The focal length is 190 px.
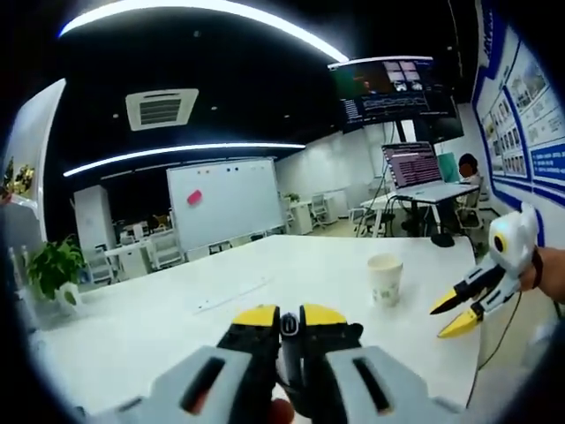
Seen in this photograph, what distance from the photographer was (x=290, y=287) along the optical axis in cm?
49.5

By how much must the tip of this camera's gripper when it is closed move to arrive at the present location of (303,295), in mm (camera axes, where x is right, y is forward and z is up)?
(38, 314, -153)

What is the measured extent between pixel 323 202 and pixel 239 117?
3.047 meters

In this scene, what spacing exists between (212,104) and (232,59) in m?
1.062

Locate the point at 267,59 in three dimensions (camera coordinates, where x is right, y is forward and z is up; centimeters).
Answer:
(-28.7, 175.4, 199.8)

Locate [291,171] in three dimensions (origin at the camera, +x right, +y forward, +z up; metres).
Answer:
(0.080, 6.131, 1.453)

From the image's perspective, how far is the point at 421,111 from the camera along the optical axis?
0.598m

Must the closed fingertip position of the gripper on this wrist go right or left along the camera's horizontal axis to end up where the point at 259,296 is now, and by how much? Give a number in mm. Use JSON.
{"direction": "left", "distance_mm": 80}

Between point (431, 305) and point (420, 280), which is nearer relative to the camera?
point (431, 305)

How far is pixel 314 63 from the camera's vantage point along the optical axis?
6.539ft

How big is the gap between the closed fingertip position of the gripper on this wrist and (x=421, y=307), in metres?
0.314

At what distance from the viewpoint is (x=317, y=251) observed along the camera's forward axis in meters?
0.768

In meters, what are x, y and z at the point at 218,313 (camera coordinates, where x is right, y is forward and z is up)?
(-0.181, 0.402, -0.250)

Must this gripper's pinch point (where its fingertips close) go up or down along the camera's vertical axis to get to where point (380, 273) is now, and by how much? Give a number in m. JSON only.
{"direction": "down", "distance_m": 0.053}

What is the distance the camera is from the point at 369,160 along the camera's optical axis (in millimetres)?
4444

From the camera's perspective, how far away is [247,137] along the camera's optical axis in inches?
172.63

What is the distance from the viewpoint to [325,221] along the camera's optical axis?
16.351 feet

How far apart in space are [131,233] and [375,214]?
581.4 centimetres

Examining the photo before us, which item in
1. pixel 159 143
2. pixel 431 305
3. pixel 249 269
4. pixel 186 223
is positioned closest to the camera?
pixel 431 305

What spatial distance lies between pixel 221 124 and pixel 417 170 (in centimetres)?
362.2

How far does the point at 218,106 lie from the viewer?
2.592m

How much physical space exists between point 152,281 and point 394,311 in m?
0.952

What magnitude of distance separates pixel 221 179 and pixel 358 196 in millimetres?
2745

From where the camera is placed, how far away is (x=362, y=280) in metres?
0.439

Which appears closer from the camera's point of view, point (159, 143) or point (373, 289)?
point (373, 289)

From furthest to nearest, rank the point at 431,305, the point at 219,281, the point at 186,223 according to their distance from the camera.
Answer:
the point at 186,223
the point at 219,281
the point at 431,305

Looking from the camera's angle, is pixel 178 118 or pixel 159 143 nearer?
pixel 178 118
